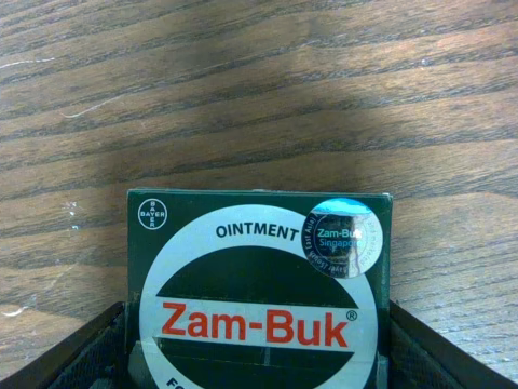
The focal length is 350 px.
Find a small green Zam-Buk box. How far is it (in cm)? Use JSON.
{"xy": [258, 264], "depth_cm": 7.9}
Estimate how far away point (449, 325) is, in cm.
10.2
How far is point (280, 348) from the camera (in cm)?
7.8
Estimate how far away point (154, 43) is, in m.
0.115
